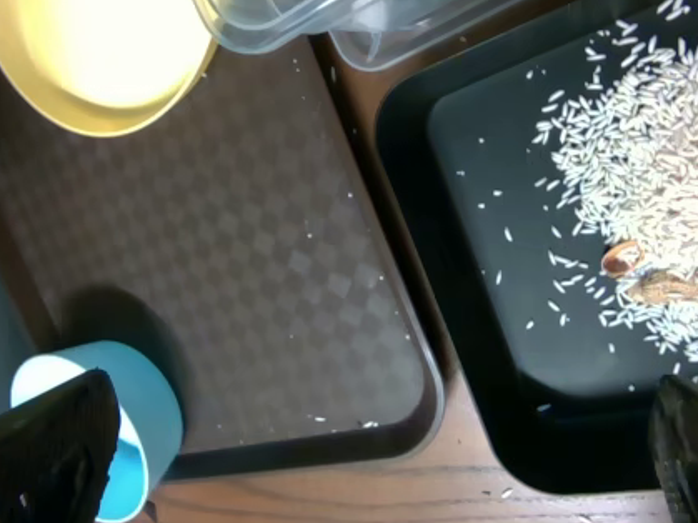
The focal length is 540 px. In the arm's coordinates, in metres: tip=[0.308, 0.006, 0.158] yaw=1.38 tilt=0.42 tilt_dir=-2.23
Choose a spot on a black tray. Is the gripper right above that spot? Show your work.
Black tray: at (457, 117)
Where the gripper would land: (515, 220)
Gap right in the image ≈ -0.027 m
Gap up in the image ≈ 0.045 m
Image right, in the arm's axes = (cos(yaw), sin(yaw)) = (cos(1.38), sin(1.38)) = (0.190, 0.982)
Image up, in the arm's axes = (-sin(yaw), cos(yaw)) = (-0.982, 0.190)
Move = gap right · image right + gap up · image up = -0.027 · (0.190, 0.982) + 0.045 · (-0.982, 0.190) = (-0.049, -0.018) m
Target = tip + move = (0.308, 0.006) + (-0.049, -0.018) = (0.259, -0.012) m
Distance to move = √((-0.049)² + (-0.018)²) = 0.052 m
Lined up (within 0.02 m)? 0.052 ≥ 0.02, so no
